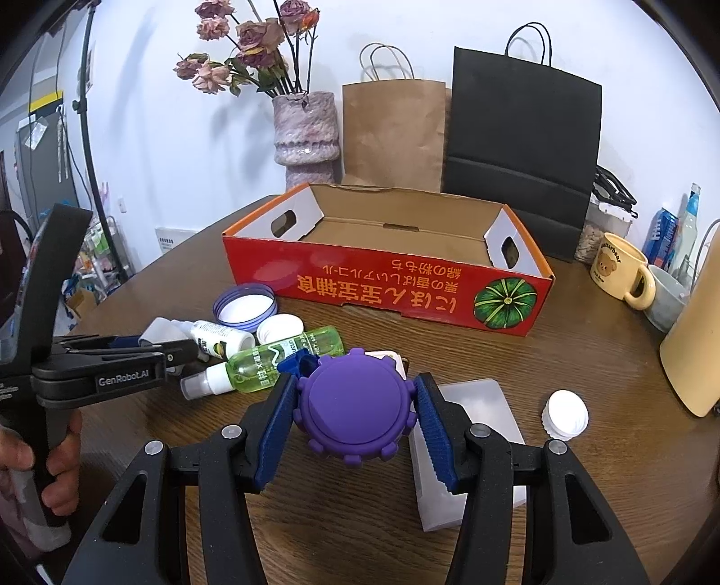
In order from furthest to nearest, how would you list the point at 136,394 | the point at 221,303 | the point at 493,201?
the point at 493,201 → the point at 221,303 → the point at 136,394

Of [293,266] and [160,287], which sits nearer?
[293,266]

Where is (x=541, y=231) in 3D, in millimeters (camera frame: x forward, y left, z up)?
(366, -303, 122)

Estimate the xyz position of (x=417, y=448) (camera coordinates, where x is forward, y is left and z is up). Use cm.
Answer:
(13.4, -3.4, -7.8)

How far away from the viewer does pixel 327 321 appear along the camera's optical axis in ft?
0.852

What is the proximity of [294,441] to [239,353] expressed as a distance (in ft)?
0.244

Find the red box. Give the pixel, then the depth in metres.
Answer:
(387, 288), 0.244 metres

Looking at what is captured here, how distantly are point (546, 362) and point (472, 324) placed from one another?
3.31 inches

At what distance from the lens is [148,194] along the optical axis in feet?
2.849

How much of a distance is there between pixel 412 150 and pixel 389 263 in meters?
0.313

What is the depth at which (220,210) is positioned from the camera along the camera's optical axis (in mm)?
770

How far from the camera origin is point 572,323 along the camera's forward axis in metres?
0.249

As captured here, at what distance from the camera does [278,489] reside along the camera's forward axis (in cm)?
13.7

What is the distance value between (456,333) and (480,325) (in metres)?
0.025

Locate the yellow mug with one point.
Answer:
[618, 270]

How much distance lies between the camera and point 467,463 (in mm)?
65

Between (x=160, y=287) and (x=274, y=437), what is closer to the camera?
(x=274, y=437)

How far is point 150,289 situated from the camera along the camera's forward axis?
1.025 ft

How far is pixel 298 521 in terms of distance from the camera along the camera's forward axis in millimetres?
121
